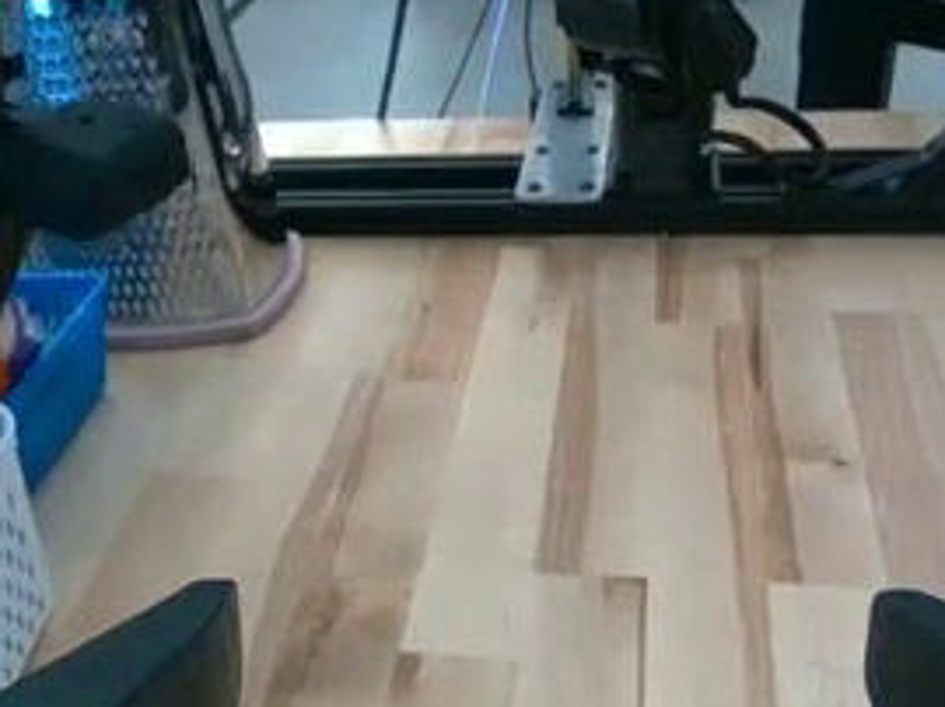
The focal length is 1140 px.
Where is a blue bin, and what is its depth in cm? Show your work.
Position in the image: (68, 295)
Edge pixels: (52, 471), (61, 275)
Apparent size = √((61 - 52)² + (471 - 275)²) = 196 px
Actual size ≈ 9.5 cm
Depth = focal length × actual size / apparent size = 1140 × 9.5 / 196 = 55.3 cm
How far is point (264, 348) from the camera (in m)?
0.59
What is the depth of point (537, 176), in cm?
66.9
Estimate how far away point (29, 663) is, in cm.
41.8
